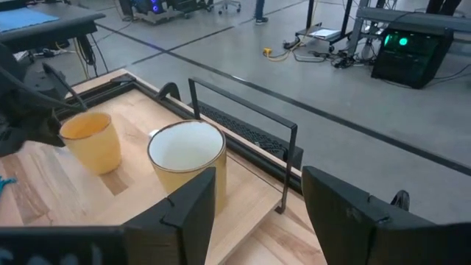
(1) how far till the fingertips are even with the yellow mug at column 89, row 135
Give it in inches.
Solution: 11.3 in
(2) teleop check: sideways distance from claw to the yellow mug at column 89, row 135 in inches?
Solution: left: 10.4 in
